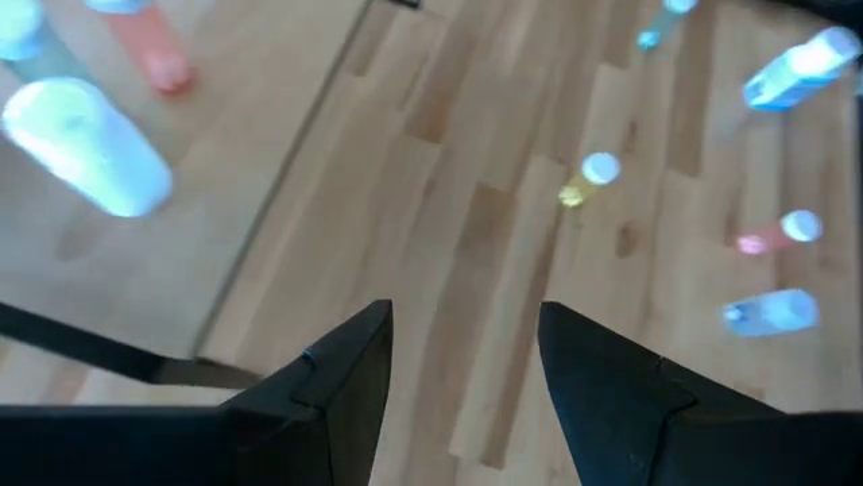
Q: In the camera's view, which way would the white cap at (801, 222) need to slide to line up with the white bottle at (64, 123): right or left?
A: left
Q: For 'the gripper does not have the white bottle at (64, 123) on its ___ side' to be accurate in the camera view, which word goes in the blank, right or left?
A: right
Q: Suppose scene points in front of the lens get negative z values. Which object's z is the minimum of the two, the white cap at (801, 222) or the white bottle at (64, 123)?
A: the white cap
